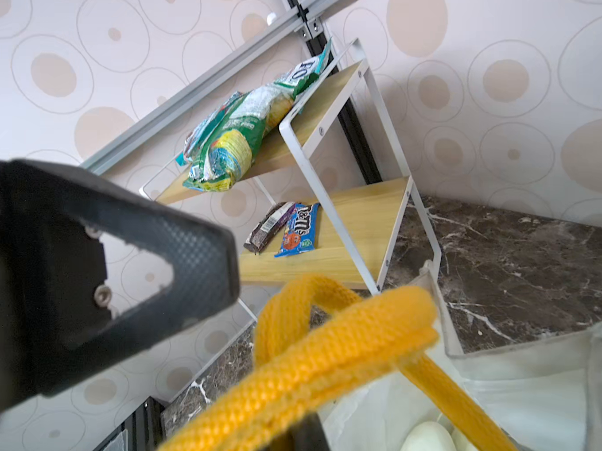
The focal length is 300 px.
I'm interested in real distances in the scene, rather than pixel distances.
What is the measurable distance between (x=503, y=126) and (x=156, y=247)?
1.848 feet

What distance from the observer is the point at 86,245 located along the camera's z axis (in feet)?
0.307

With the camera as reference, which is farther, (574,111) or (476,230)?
(476,230)

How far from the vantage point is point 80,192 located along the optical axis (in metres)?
0.076

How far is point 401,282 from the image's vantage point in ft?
1.775

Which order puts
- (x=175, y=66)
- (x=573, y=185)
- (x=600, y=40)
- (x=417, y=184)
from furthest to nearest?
(x=417, y=184)
(x=175, y=66)
(x=573, y=185)
(x=600, y=40)

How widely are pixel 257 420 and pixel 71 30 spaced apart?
1.999 ft

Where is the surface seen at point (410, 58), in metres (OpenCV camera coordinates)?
(0.185, -0.267, 0.532)

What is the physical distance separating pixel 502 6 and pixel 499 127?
6.26 inches

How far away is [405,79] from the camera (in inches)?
22.29

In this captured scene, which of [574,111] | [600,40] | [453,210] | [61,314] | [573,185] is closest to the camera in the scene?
[61,314]

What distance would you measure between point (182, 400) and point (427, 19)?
0.776m

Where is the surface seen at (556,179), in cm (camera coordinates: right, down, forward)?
(38.0, -6.3, 47.4)

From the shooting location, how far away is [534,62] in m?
0.408

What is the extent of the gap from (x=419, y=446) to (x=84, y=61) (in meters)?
0.660

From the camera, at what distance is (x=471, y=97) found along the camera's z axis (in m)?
0.494

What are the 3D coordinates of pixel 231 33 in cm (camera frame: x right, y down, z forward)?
(-13.5, -34.3, 57.2)

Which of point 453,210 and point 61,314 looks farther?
point 453,210

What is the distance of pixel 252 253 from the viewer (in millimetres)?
535

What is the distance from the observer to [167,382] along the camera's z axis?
2.145 feet

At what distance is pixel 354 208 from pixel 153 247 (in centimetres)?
43.1

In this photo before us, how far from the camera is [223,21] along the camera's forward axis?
0.561 m

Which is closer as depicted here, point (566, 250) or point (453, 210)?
point (566, 250)
